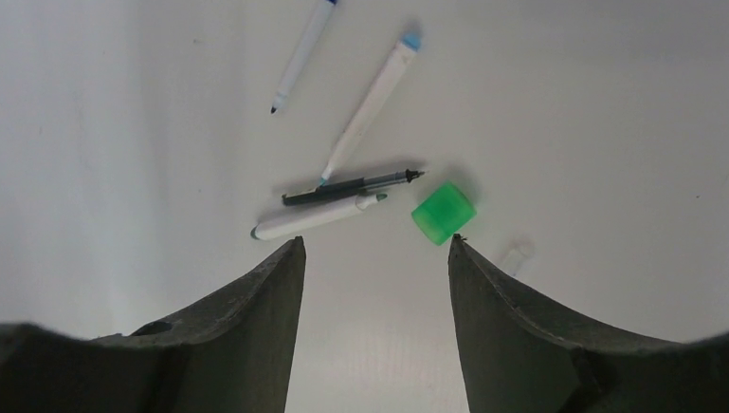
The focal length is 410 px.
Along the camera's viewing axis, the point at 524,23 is 21.5cm out.
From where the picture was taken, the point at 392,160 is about 26.0cm away.
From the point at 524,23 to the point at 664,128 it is 8.9cm.
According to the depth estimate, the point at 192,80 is 31.8cm from the camera.
